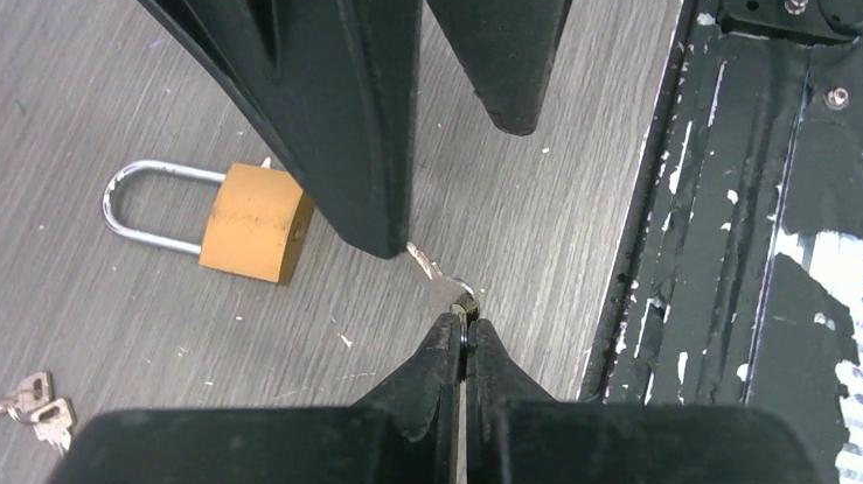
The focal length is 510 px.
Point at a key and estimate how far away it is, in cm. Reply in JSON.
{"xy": [51, 418], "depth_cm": 24.9}
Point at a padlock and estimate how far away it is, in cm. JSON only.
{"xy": [251, 245], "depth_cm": 24.7}
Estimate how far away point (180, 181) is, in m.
0.277
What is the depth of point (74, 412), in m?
0.252
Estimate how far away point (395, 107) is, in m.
0.074
